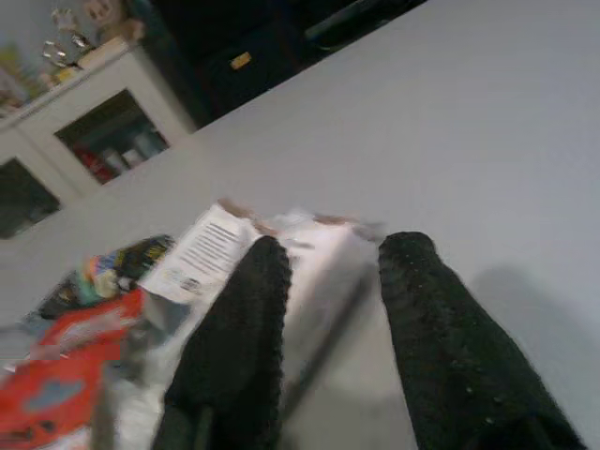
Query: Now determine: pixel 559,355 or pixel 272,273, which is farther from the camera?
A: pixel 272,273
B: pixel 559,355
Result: B: pixel 559,355
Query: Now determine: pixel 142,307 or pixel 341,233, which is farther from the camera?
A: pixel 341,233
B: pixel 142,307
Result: B: pixel 142,307
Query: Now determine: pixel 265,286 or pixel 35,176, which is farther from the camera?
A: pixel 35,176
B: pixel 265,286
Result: A: pixel 35,176
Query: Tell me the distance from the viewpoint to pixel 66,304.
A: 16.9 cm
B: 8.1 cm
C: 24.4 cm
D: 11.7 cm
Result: C: 24.4 cm
